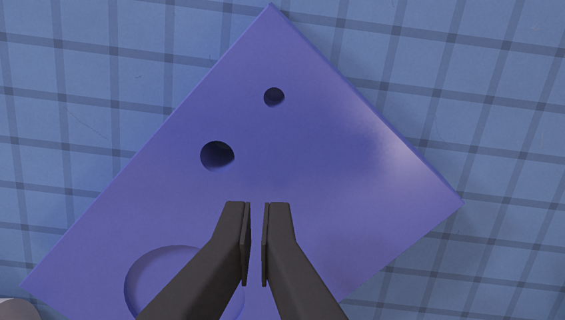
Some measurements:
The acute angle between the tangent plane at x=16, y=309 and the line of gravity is 0°.
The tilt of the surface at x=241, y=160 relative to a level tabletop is 0°.
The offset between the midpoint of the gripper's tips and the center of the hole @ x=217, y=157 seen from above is 2 centimeters.
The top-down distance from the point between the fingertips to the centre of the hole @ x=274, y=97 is 4 centimeters.
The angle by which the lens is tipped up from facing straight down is 22°.
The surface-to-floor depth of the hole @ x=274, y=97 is 1 centimeter.
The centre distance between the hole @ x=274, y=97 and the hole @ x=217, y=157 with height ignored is 3 centimeters.
